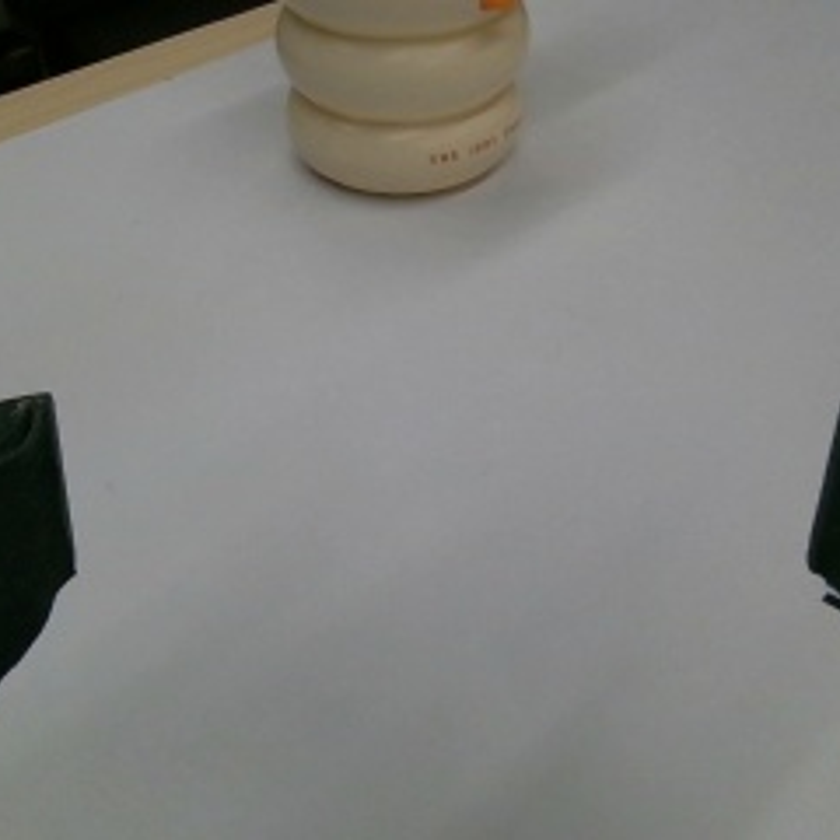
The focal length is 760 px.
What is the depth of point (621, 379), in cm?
24.7
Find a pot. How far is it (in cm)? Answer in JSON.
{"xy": [407, 92], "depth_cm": 28.1}
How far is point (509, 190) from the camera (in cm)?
32.3
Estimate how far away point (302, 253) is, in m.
0.296
